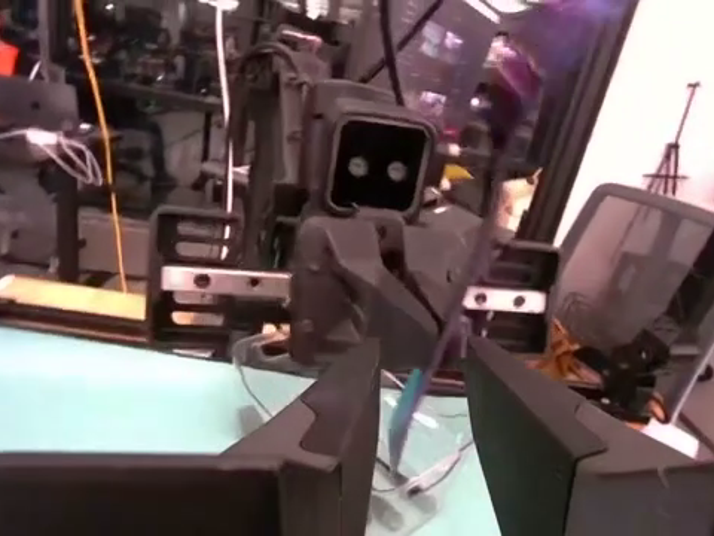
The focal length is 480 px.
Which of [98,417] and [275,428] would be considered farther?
[98,417]

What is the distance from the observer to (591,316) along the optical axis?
124.7 cm

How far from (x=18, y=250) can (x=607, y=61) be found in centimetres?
299.2

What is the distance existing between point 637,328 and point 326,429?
128.1cm

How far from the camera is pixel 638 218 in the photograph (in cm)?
121.4

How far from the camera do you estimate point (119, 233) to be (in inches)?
108.95

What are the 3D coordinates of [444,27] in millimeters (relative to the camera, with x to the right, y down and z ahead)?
(196, -541, 1077)

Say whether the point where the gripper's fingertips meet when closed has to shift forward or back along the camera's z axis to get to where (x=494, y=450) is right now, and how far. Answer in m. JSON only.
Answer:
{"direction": "back", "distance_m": 0.025}

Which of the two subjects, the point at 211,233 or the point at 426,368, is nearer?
the point at 426,368

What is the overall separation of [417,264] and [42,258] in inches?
118.43

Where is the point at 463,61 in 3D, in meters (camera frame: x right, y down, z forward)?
(0.270, -0.521, 1.210)

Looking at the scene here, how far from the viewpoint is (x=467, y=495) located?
540 mm

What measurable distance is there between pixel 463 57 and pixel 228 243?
116.7 cm

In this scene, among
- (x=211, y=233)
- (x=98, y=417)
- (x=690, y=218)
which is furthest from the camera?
(x=690, y=218)

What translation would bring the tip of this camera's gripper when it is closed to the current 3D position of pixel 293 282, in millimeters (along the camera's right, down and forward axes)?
(-39, -15, 82)

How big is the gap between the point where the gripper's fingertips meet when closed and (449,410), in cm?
60.5

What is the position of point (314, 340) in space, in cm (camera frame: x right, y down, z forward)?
(-1.6, 2.8, 18.7)

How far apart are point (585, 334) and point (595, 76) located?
2.806 feet

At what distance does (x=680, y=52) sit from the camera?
3087mm

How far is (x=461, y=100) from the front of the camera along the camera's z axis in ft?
4.254

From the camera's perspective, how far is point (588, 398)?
75.9cm

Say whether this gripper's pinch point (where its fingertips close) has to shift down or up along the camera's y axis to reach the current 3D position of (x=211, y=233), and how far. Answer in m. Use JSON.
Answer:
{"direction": "up", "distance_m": 0.035}

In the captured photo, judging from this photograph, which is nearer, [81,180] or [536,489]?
[536,489]

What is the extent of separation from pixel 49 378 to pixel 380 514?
0.418m

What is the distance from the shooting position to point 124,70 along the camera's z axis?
10.805ft

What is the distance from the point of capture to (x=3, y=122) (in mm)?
1912

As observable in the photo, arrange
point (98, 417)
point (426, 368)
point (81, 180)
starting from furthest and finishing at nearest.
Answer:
point (81, 180) > point (98, 417) > point (426, 368)
